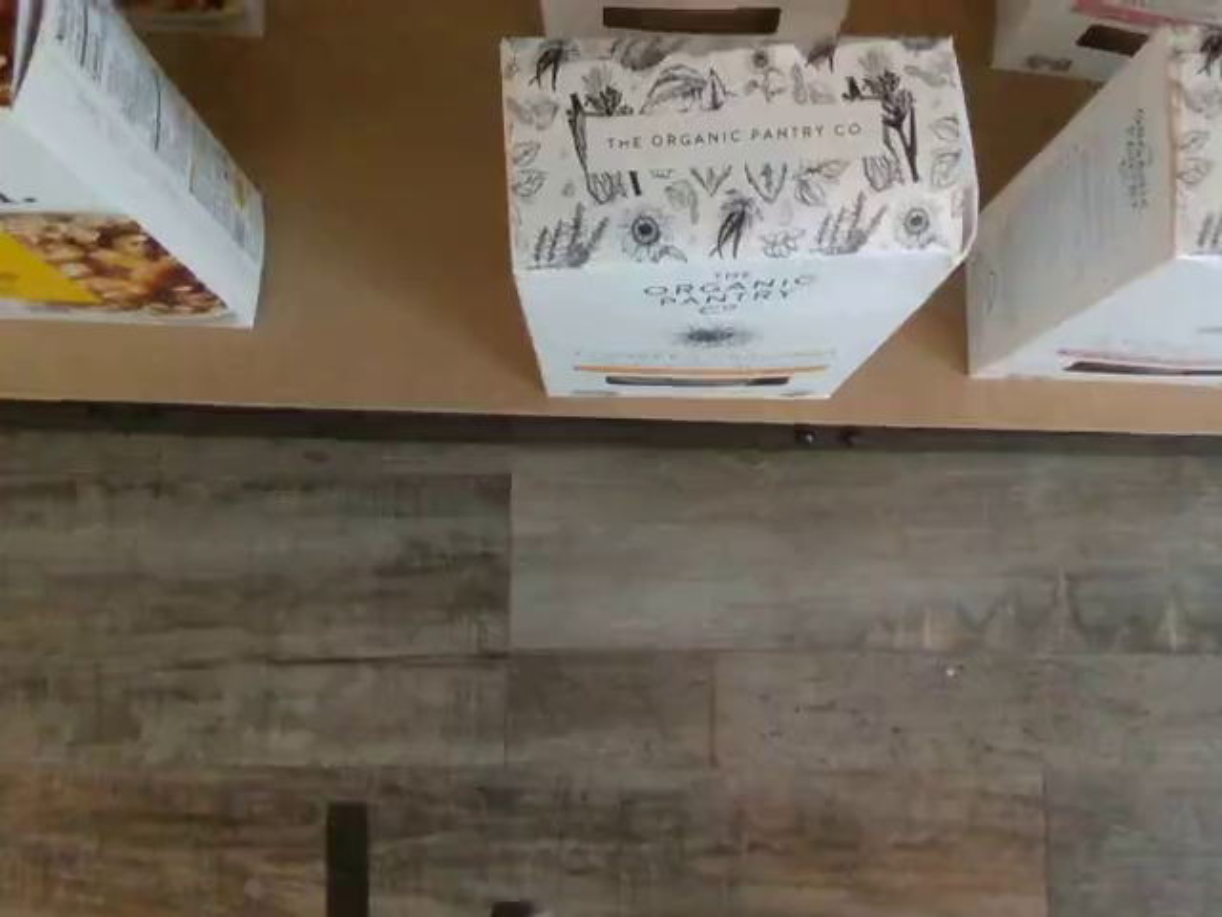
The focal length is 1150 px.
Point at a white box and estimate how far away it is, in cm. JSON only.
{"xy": [736, 211], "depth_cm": 30.1}
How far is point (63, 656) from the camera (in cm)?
53.4
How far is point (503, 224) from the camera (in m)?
0.487
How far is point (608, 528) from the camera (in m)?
0.545
